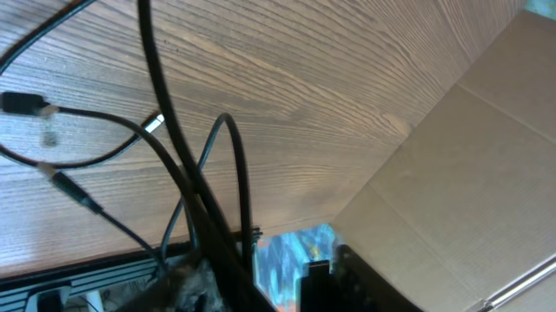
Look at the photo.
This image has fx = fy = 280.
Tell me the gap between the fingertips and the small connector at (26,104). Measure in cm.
Roughly 26.7 cm.
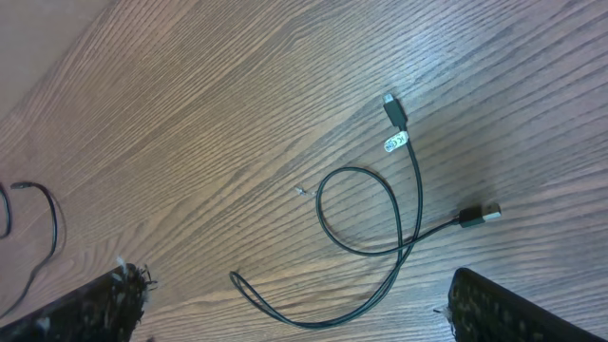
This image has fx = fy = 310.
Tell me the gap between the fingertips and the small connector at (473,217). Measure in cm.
Roughly 20.8 cm.
